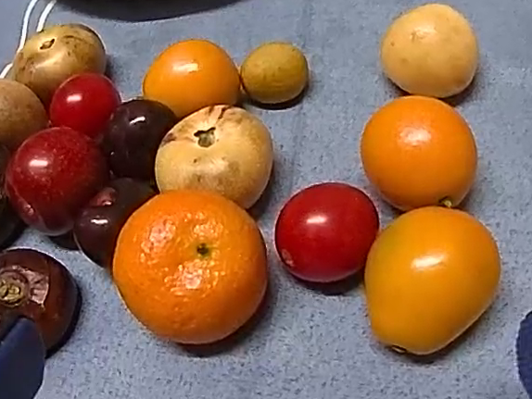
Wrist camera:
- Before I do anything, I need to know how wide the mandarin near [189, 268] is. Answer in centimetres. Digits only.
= 4.3
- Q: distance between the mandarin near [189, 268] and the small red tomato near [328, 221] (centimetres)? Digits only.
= 4.2
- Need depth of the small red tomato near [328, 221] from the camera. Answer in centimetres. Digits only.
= 16.2
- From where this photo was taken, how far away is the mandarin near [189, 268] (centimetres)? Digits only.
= 14.7
